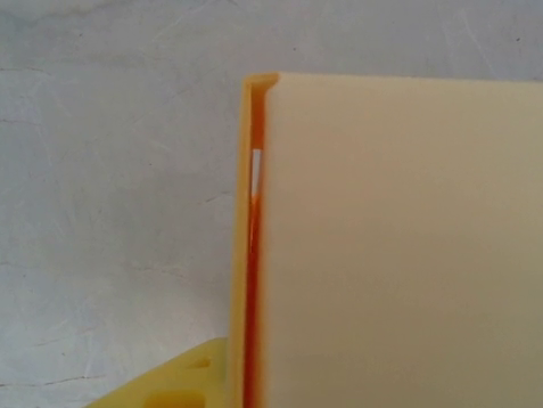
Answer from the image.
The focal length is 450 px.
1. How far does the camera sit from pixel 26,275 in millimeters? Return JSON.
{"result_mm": 126}
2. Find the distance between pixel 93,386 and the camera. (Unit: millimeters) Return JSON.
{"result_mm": 130}
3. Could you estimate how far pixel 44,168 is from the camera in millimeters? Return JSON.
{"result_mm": 128}
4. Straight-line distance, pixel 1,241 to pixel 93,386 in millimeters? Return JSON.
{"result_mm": 51}
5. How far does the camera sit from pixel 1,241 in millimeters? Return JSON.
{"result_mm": 124}
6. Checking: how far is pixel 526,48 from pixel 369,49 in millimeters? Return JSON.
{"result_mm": 63}
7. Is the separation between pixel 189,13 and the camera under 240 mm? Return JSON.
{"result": true}
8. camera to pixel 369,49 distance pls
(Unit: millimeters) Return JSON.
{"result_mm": 153}
